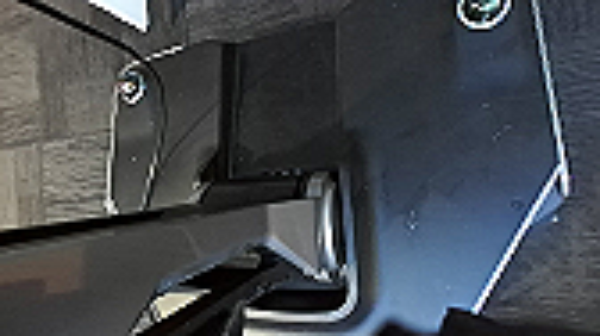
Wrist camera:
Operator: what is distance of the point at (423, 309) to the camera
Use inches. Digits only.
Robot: 13.9
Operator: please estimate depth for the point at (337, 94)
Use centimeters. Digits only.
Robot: 46.1
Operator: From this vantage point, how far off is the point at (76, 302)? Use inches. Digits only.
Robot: 4.2
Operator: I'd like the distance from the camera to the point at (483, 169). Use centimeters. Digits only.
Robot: 35.3
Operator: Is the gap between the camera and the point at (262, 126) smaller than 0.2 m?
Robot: no
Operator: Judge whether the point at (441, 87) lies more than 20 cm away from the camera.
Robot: yes
